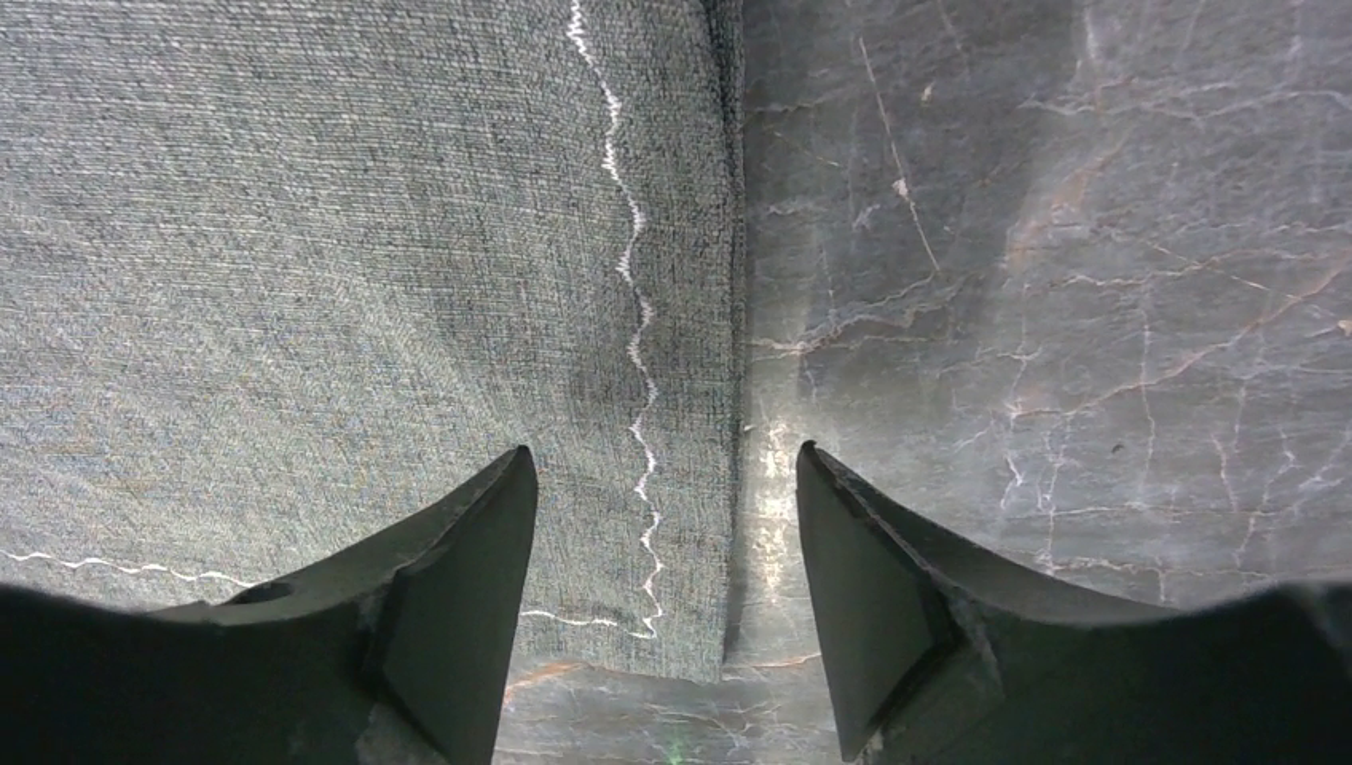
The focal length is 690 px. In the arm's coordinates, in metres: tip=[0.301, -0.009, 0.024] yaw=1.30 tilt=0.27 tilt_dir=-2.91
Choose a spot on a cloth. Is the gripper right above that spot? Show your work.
Cloth: at (373, 211)
Going straight down, the gripper lands at: (676, 408)
Error right in the image: about -0.063 m
Error up in the image: about 0.046 m
Image right, in the arm's axes = (cos(yaw), sin(yaw)) = (cos(1.30), sin(1.30)) = (0.267, 0.964)
Image up, in the arm's axes = (-sin(yaw), cos(yaw)) = (-0.964, 0.267)
Move = error right * image right + error up * image up = -0.063 * (0.267, 0.964) + 0.046 * (-0.964, 0.267) = (-0.061, -0.048) m
New position = tip + move = (0.301, -0.009) + (-0.061, -0.048) = (0.240, -0.057) m
Length of the move = sqrt((-0.061)^2 + (-0.048)^2) = 0.078 m
Lined up (within 0.02 m)? 0.078 >= 0.02, so no
